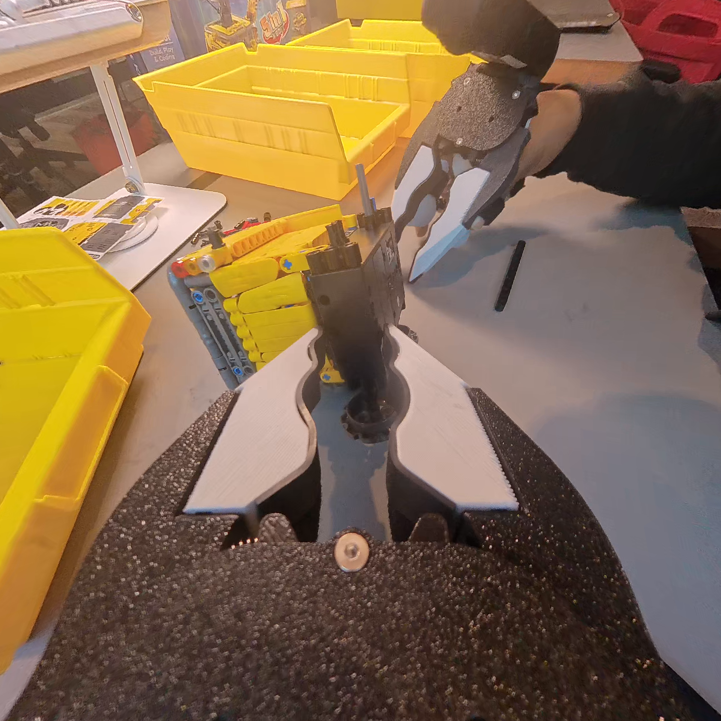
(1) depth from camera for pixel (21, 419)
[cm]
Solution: 21.9 centimetres
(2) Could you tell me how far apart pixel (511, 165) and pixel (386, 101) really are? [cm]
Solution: 33.2 centimetres
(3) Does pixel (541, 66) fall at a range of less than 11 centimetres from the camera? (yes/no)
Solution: no
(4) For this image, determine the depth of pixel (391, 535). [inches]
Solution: 6.8 inches
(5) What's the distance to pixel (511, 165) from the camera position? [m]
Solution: 0.225 metres
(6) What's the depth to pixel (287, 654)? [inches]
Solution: 1.6 inches
